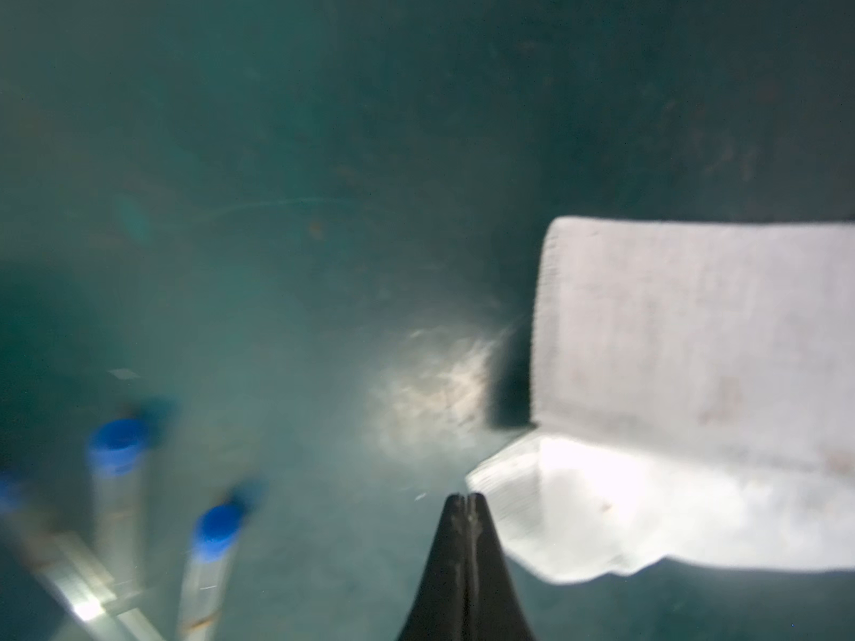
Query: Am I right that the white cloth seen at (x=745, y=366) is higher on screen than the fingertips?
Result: Yes.
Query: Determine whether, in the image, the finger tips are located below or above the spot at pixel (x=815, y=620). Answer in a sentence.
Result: In the image, the finger tips are above the spot at pixel (x=815, y=620).
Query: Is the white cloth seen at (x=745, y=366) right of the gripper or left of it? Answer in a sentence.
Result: I'm going with right.
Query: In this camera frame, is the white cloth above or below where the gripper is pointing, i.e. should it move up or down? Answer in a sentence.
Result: The gripper should go up.
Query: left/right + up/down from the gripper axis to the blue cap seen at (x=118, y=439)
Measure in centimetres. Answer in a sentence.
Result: It's 15.0cm left and 2.5cm down.
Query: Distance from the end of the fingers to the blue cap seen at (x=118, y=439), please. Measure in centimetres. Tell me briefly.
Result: Roughly 16.0cm.
